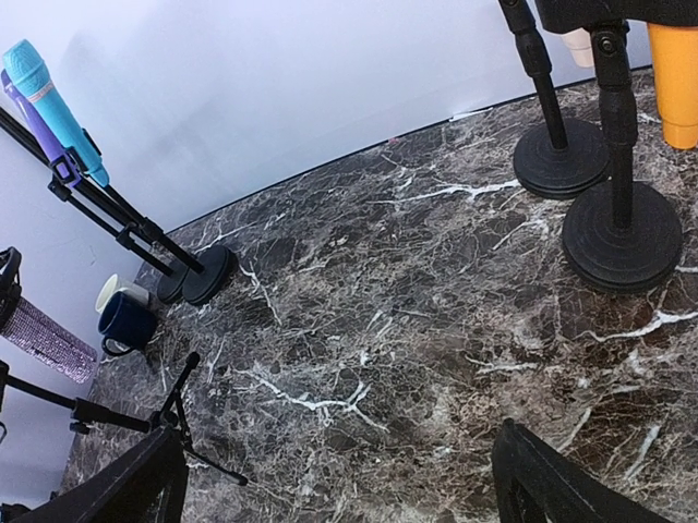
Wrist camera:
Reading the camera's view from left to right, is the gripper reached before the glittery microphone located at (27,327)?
no

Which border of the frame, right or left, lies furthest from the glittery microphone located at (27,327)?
right

